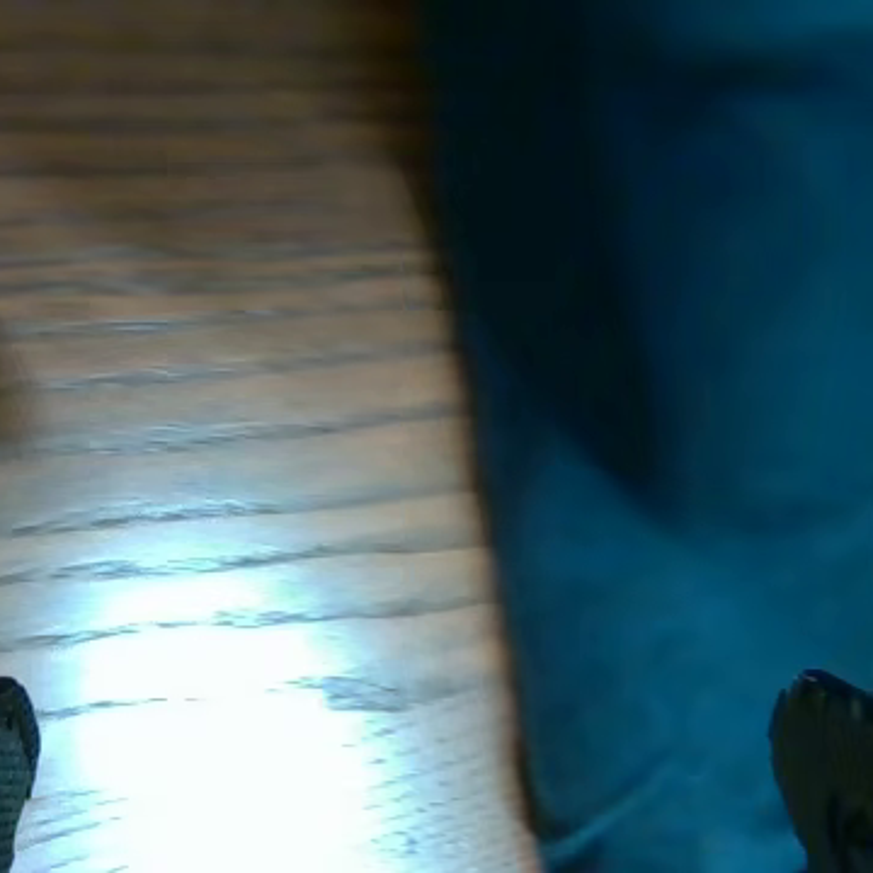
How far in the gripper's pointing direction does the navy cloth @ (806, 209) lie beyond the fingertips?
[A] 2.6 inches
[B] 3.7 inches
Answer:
[B] 3.7 inches
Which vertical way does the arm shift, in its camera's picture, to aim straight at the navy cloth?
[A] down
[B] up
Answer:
[B] up
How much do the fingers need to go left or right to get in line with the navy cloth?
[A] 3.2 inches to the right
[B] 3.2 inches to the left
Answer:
[A] 3.2 inches to the right
